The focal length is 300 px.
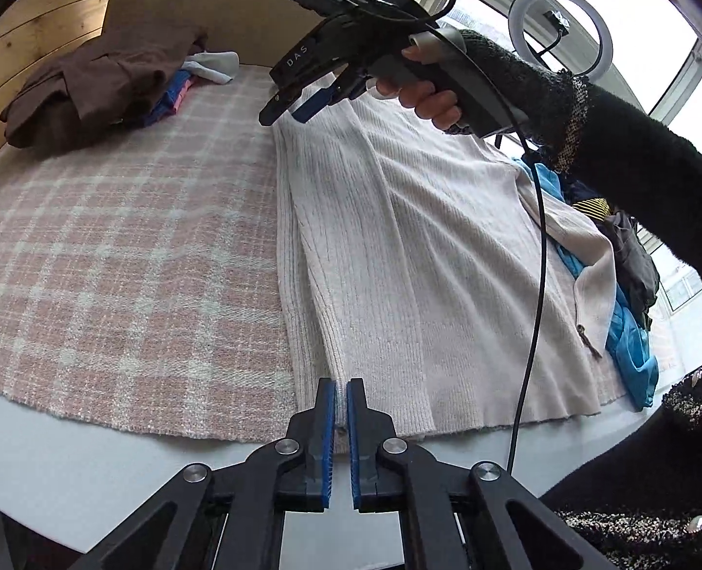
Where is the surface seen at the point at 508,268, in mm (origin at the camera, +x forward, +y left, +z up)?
(267, -154, 18)

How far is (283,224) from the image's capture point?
0.212 metres

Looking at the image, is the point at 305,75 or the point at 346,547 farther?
the point at 305,75

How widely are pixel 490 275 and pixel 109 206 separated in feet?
1.073

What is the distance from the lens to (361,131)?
0.303m

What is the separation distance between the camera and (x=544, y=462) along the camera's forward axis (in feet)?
0.601

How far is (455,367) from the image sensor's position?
0.190 metres

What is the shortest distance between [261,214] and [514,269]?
0.239m

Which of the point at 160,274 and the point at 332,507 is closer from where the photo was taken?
the point at 332,507

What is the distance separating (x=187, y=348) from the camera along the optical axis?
0.471 feet

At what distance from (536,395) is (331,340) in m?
0.190

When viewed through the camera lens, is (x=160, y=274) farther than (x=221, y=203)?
No

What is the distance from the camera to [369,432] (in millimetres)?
83

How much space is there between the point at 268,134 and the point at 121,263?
0.658ft

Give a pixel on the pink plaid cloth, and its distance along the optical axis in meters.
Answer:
(128, 232), 0.166 meters

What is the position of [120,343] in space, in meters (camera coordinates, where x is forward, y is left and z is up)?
(0.129, 0.128, -0.030)

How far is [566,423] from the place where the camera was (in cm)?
21.5

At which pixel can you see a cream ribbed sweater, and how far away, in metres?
[396,232], 0.228 metres

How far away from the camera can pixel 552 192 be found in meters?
0.449
